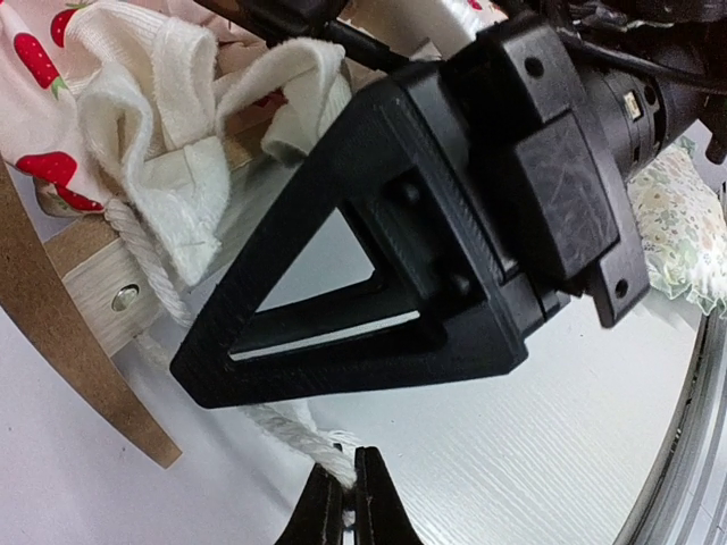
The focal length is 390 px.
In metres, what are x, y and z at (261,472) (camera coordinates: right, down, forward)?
(-0.042, 0.095, 0.156)

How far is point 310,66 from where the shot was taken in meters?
0.075

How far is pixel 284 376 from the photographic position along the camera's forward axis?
0.269 ft

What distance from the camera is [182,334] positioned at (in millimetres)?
188

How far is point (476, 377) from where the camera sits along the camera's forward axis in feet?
0.253

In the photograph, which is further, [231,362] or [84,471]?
[84,471]

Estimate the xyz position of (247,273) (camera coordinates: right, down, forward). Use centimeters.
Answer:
(-2.1, 0.1, 7.4)

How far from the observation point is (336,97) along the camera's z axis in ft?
0.268

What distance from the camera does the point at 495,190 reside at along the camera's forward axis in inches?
2.52

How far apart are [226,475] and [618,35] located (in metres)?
0.221

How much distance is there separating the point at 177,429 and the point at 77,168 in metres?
0.139

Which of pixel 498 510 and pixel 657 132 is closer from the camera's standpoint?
pixel 657 132

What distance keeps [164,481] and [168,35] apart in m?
0.175

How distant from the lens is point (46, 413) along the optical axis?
5.80 inches

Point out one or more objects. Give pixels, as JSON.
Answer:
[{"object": "rope", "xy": [142, 256]}]

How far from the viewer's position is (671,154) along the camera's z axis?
1.006ft

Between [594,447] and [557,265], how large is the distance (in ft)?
0.632

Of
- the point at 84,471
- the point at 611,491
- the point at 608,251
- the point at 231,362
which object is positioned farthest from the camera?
the point at 611,491
